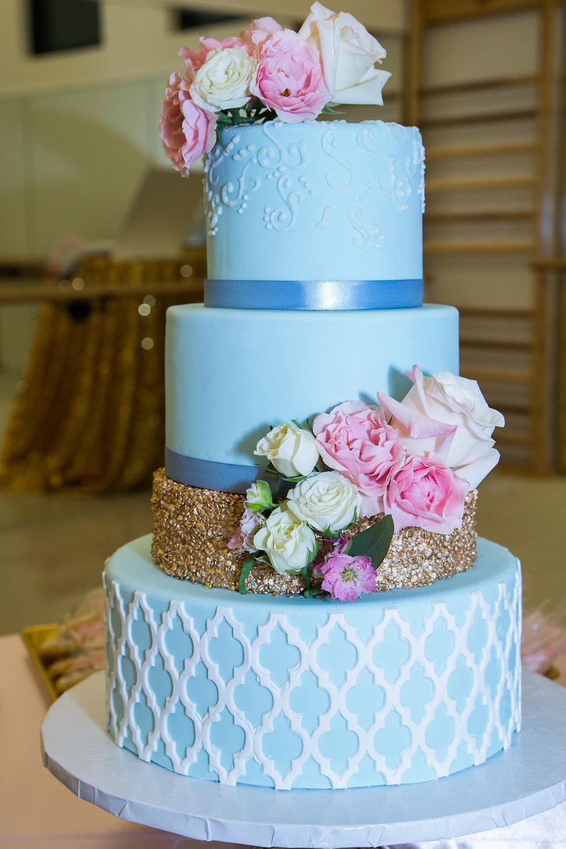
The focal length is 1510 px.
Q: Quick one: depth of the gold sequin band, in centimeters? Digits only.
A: 108.0
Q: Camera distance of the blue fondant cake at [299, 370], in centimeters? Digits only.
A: 105.3
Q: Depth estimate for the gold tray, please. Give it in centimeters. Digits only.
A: 155.1
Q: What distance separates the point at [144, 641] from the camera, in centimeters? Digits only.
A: 108.8
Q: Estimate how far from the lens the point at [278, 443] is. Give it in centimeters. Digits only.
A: 102.5
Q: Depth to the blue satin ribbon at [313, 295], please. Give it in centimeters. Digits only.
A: 107.2
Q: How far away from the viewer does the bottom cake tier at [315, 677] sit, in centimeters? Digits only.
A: 102.6
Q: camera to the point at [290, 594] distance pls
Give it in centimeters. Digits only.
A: 106.0
